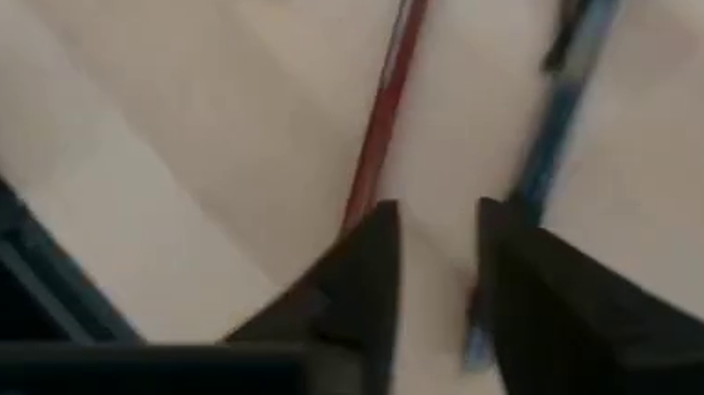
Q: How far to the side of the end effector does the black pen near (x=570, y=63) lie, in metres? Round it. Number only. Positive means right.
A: +0.04
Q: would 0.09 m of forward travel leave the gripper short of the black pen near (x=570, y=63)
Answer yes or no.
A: No
